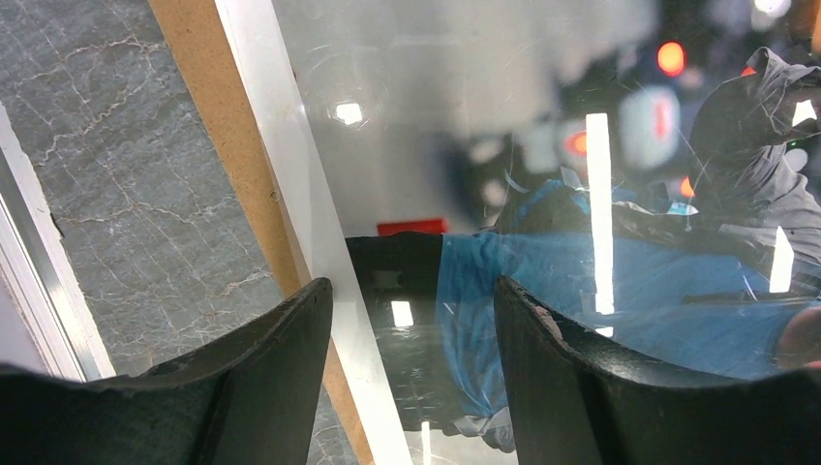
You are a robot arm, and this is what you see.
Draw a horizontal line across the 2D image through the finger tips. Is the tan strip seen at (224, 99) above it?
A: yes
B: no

A

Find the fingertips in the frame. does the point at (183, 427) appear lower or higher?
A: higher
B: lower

B

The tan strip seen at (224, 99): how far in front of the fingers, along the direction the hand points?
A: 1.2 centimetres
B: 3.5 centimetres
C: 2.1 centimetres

B

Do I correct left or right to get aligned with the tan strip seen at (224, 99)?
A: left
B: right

A

